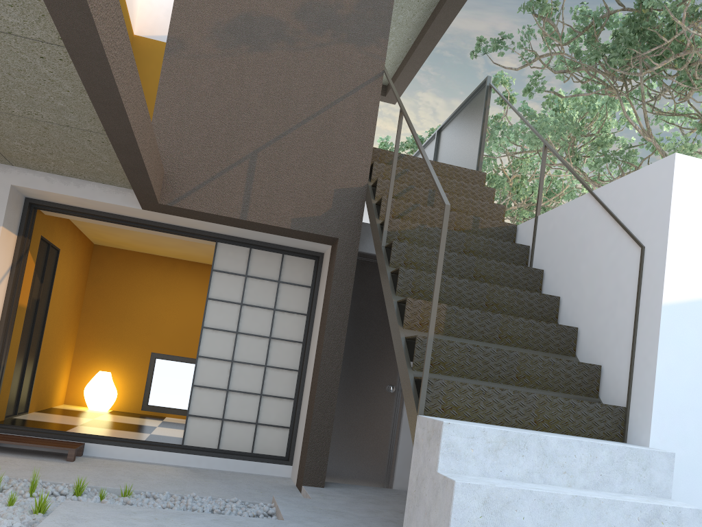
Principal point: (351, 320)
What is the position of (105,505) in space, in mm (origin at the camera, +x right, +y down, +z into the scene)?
(-1326, 995, 3265)

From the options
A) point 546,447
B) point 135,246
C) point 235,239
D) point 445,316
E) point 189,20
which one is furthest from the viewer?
point 135,246

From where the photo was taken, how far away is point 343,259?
16.1 feet

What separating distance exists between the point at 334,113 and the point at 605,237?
246 cm

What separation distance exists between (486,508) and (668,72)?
1847 cm

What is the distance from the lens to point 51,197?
494 cm

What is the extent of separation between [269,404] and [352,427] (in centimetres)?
80

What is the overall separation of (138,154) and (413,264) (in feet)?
5.99

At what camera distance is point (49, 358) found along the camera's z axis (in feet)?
21.5

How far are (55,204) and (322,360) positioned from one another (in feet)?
8.59

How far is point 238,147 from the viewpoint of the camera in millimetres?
4781

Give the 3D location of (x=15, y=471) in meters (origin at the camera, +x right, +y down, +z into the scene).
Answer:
(-2.24, 1.01, 4.03)

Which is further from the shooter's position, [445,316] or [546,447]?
[445,316]

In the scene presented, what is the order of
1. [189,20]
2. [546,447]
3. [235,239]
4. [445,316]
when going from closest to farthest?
1. [546,447]
2. [445,316]
3. [189,20]
4. [235,239]

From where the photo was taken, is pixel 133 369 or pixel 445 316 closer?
pixel 445 316

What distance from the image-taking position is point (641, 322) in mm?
3174

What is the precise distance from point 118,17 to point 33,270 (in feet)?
12.2

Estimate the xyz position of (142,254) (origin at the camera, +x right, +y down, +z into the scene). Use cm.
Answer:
(-272, -87, 791)

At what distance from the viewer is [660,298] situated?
3062mm

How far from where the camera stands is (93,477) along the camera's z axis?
13.8ft

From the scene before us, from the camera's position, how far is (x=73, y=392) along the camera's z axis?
7606mm

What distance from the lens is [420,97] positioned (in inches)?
708

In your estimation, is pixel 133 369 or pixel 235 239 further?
pixel 133 369
